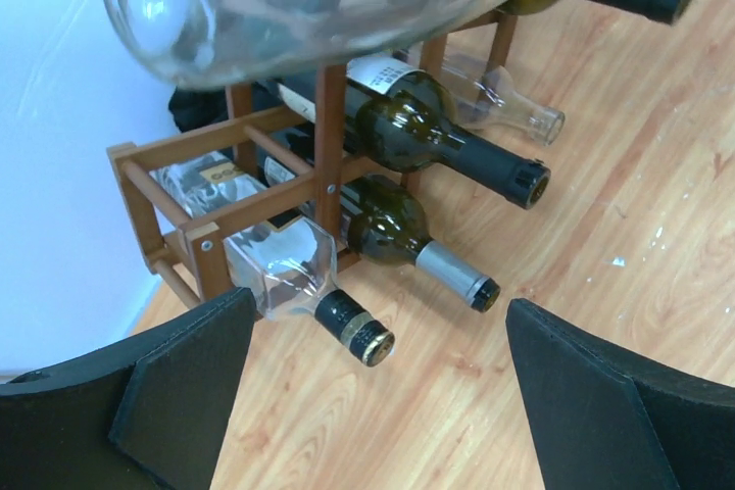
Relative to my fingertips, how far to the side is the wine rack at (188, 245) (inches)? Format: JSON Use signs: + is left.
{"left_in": 4.8}
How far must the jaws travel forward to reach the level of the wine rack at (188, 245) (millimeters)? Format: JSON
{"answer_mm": 96}
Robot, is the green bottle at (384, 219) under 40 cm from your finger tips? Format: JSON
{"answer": true}
